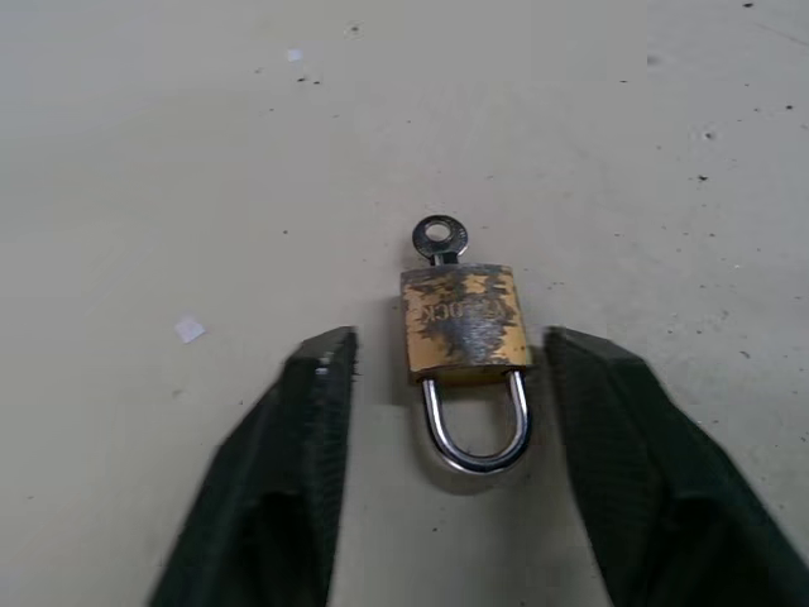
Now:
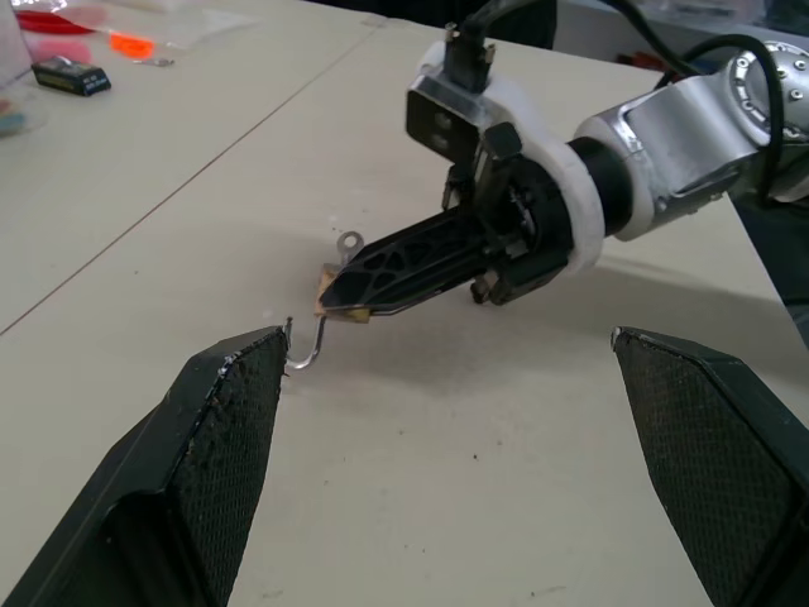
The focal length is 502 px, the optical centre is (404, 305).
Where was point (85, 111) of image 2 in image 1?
out of view
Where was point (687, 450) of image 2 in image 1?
on the gripper
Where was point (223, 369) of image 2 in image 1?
on the gripper
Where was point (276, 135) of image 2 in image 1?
out of view
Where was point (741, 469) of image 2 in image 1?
on the gripper
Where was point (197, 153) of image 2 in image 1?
out of view
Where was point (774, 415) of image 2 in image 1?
on the gripper
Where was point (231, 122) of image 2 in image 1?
out of view
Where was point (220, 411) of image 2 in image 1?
on the gripper
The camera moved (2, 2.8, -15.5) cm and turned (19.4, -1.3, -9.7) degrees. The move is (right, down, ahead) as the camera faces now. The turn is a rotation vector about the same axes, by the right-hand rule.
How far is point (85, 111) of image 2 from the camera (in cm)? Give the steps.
In image 1: out of view, so can't triangulate
Estimated depth ~ 36.9 cm
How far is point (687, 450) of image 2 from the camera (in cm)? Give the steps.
In image 1: it moves with the camera, so can't triangulate
Estimated depth ~ 7.6 cm
